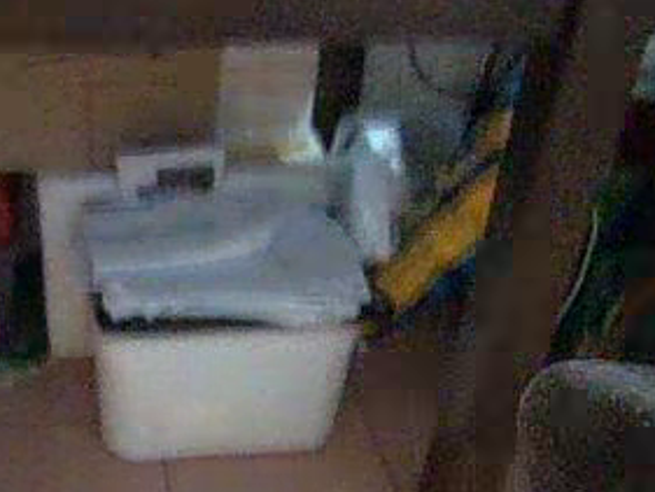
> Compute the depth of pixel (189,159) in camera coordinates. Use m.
Pixel (189,159) sits about 1.139 metres away.
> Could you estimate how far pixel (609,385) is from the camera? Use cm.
9.7 centimetres from the camera.
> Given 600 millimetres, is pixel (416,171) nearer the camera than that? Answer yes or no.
No
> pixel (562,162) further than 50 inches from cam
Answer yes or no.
No
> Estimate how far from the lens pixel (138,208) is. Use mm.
I'd say 1131 millimetres.
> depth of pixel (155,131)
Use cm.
117.9 centimetres or so.
